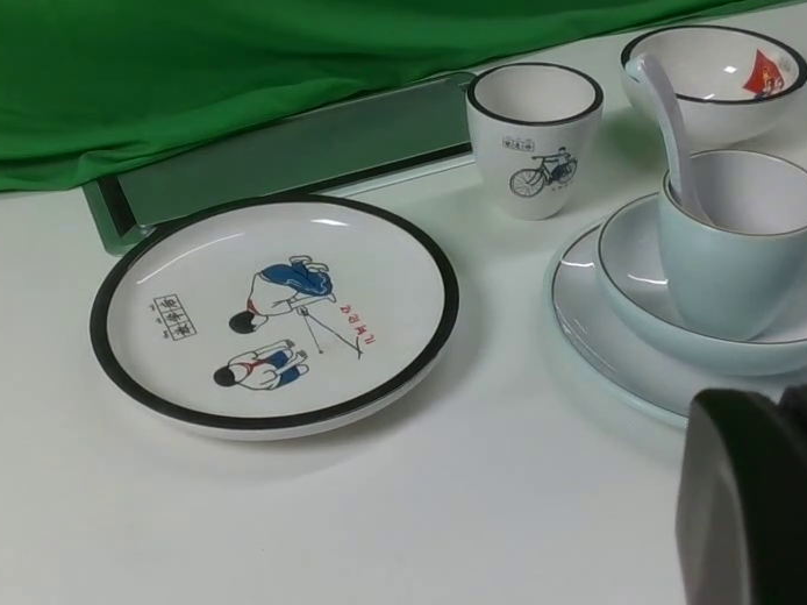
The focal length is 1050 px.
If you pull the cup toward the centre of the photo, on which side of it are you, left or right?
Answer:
left
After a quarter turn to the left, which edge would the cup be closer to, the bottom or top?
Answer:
top
